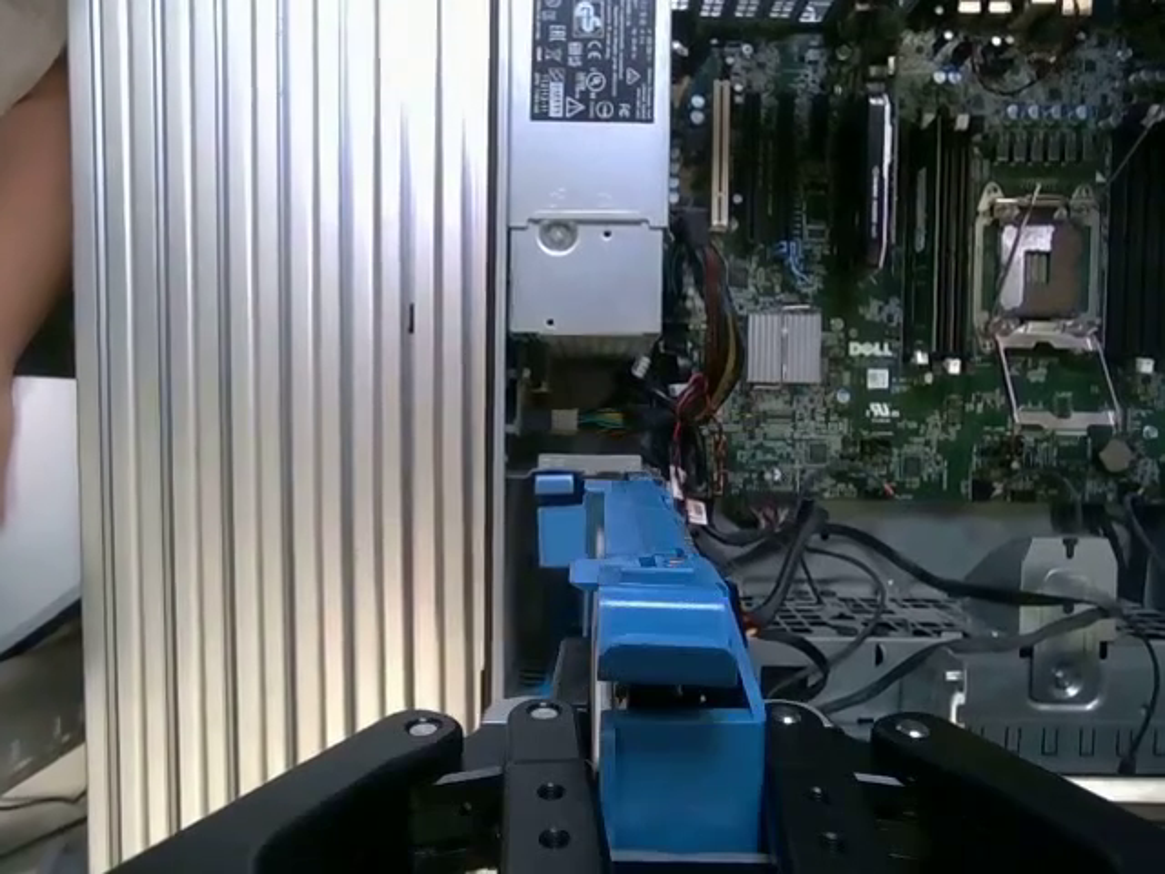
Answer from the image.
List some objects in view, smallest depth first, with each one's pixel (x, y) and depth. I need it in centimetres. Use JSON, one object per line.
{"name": "black cable", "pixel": [914, 661], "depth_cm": 34.1}
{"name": "black cable", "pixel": [810, 650], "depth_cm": 35.9}
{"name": "black cable", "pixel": [874, 618], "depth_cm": 36.6}
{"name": "black cable", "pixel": [674, 283], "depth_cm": 41.6}
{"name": "green motherboard", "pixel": [972, 361], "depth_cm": 42.5}
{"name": "black cable", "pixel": [739, 538], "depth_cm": 43.3}
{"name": "black cable", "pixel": [770, 545], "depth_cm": 44.5}

